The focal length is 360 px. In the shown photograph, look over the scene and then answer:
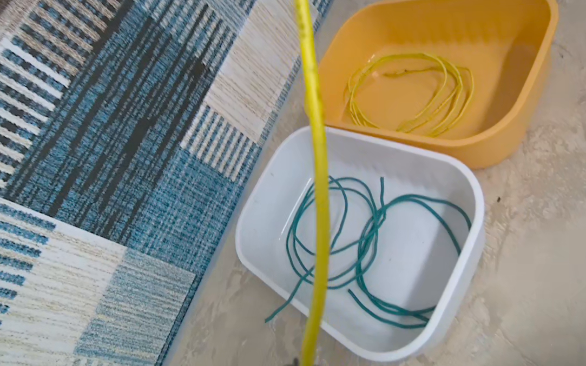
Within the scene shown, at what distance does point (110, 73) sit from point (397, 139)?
1.122 feet

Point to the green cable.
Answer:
(368, 237)

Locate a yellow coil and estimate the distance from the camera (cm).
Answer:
[414,57], 41.7 cm

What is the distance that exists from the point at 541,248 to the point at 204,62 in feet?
1.481

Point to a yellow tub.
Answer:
(533, 52)

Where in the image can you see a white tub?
(465, 270)

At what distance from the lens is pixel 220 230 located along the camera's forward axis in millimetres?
568

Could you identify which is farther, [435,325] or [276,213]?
[276,213]

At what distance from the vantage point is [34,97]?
39.5cm

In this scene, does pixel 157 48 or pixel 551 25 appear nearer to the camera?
pixel 551 25

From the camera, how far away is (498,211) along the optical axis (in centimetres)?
31.5

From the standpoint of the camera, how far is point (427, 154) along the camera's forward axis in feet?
1.003

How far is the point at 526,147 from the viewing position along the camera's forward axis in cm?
32.3

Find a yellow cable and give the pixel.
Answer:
(307, 52)

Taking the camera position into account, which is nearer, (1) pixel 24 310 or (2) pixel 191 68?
(1) pixel 24 310

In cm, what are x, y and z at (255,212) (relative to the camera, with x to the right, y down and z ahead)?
(-4.3, 3.2, 42.8)

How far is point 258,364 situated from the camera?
402 millimetres

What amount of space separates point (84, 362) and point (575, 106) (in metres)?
0.594

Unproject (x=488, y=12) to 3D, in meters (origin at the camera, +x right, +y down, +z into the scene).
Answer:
(0.198, -0.162, 0.359)

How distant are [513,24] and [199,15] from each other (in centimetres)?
38.6

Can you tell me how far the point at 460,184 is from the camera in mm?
298

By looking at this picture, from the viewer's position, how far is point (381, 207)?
38.2cm
